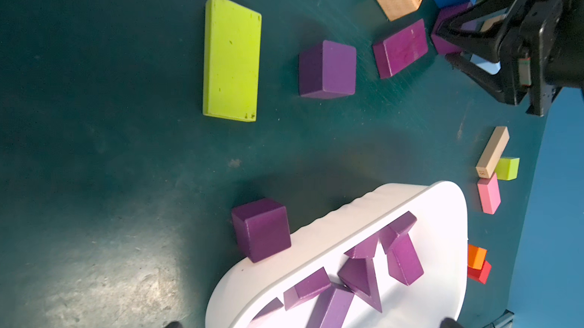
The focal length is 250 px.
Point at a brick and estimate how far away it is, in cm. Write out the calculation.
Location: (403, 47)
Edges: (393, 34), (410, 64)
Size in the image = √((410 − 393)² + (64 − 34)²) = 34 px
Physical size ≈ 3.0 cm
Distance = focal length × physical size ÷ size in the image = 250 × 3.0 ÷ 34 = 22.1 cm
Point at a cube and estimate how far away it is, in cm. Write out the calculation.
Location: (328, 63)
Edges: (299, 69), (355, 69)
Size in the image = 355 − 299 = 56 px
Physical size ≈ 4.0 cm
Distance = focal length × physical size ÷ size in the image = 250 × 4.0 ÷ 56 = 17.9 cm
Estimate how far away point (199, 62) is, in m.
0.149
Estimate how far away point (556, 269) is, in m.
0.524
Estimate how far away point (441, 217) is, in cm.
24.8
